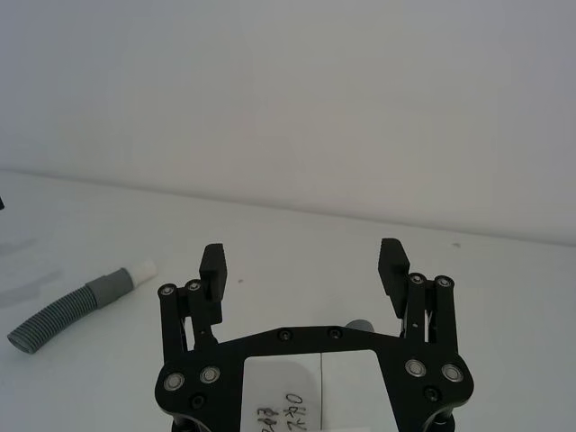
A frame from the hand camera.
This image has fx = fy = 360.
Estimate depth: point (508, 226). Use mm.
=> Roughly 459 millimeters.
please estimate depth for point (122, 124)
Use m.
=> Roughly 0.491 meters.
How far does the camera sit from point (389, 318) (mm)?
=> Roughly 343 millimeters.
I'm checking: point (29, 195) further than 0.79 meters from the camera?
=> No.
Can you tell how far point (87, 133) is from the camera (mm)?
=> Roughly 509 millimeters.
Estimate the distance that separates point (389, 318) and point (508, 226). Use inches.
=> Roughly 9.4 inches.
